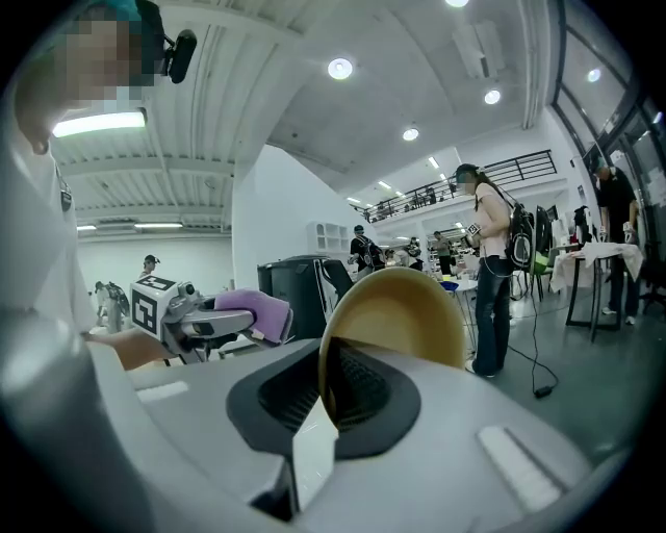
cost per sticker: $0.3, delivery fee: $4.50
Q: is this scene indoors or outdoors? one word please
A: indoors
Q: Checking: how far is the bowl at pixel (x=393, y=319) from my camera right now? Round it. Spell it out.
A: Thirteen centimetres.
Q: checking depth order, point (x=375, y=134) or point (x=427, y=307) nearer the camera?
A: Point (x=427, y=307).
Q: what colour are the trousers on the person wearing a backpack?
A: they're dark blue.
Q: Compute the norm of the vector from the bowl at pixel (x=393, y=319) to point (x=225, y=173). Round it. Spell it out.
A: Two hundred sixty-three centimetres.
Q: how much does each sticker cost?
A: each sticker costs $0.3.
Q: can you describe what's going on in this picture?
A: a gripper is up close to a round, tan bowl-like object in a big, bright room with a high ceiling. several people are standing around, including one with a backpack, and there's a table with a pale cloth over it on the right. on the left, someone close by is near a device with a black and white marker cube on it.
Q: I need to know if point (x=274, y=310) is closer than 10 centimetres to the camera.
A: No.
